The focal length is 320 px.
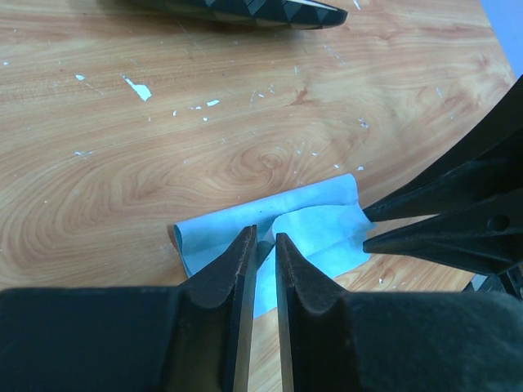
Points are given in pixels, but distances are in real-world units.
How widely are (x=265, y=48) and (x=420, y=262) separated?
207mm

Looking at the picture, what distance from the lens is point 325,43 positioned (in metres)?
0.270

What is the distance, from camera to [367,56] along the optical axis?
0.987 ft

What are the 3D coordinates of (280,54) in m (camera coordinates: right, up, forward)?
(0.011, 0.108, 0.237)

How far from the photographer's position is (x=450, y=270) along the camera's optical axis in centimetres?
28.0

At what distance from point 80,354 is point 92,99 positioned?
156mm

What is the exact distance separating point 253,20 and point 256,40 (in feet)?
0.163

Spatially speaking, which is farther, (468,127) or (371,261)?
(468,127)

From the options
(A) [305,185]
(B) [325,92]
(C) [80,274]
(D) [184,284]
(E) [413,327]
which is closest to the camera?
(E) [413,327]

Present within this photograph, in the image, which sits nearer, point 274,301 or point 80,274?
point 80,274

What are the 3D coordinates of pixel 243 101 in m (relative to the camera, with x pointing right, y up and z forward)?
(-0.015, 0.063, 0.206)

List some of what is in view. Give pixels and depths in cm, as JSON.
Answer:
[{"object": "small light blue cloth", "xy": [319, 233], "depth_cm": 20.1}]

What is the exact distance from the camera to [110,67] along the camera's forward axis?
0.165 metres

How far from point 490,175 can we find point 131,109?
0.199m

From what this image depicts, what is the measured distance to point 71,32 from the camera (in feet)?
0.521

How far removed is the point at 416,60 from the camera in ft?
1.158

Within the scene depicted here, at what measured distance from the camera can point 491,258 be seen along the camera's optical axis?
0.188 meters

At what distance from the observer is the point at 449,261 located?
19.9 centimetres
